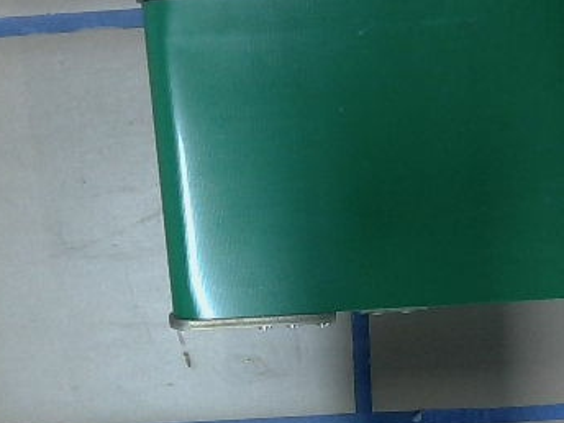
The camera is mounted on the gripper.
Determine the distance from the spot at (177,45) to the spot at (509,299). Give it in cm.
Estimated: 19.3 cm.
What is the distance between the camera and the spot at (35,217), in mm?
434 mm.
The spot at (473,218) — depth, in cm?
35.3 cm, roughly.
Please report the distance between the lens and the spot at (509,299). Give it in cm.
About 35.5 cm.
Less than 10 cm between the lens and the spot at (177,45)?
No
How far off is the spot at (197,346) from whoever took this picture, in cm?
It's roughly 44.2 cm from the lens.
